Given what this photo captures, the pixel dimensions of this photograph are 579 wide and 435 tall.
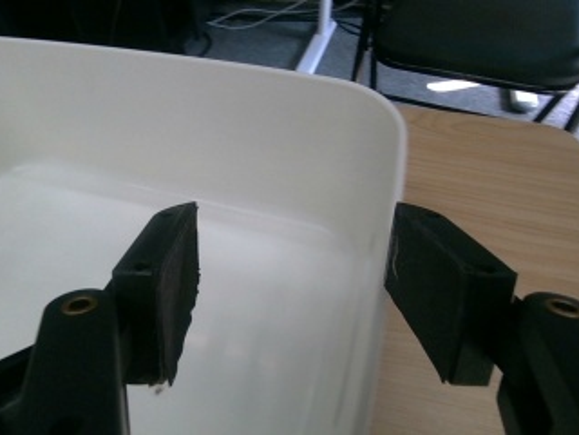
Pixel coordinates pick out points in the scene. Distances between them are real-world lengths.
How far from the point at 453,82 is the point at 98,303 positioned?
161.9 cm

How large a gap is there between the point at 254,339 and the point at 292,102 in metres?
0.119

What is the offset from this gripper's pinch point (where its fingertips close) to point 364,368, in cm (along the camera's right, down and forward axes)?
(2.1, 3.0, -1.0)

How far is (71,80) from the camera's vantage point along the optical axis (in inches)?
8.66

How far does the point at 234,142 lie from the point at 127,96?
0.221 feet

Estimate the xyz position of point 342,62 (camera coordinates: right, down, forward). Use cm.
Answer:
(20.5, -60.5, 156.0)

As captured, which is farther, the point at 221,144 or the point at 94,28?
the point at 94,28

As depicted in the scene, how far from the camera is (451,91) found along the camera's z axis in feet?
4.708

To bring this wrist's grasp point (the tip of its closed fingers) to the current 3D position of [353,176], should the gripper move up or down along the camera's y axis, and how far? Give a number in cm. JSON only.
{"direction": "up", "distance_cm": 2.9}

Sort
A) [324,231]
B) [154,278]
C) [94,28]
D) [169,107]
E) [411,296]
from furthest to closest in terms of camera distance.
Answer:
[94,28]
[324,231]
[169,107]
[411,296]
[154,278]

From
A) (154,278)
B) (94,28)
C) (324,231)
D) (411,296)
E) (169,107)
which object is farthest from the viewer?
(94,28)

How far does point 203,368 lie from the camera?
18.8 centimetres

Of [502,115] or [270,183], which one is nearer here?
[270,183]

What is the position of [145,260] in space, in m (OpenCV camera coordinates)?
(-0.028, 0.008, 0.074)

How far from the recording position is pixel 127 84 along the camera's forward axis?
21.2 cm

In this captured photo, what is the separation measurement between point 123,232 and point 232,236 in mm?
70

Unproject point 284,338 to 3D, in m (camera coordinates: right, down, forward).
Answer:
(-0.003, 0.061, 0.199)

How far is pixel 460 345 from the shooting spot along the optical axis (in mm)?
78

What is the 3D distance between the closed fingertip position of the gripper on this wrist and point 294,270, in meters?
0.115

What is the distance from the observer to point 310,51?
1.544 meters

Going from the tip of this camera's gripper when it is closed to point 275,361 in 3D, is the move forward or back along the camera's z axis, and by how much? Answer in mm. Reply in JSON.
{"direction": "forward", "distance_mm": 78}

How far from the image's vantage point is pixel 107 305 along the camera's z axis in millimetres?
66

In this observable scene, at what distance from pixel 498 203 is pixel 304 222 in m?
0.124

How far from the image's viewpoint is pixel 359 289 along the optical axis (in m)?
0.218

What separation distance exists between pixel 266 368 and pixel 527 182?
0.212 meters

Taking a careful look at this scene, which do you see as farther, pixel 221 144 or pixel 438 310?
pixel 221 144

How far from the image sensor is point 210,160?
0.763 ft
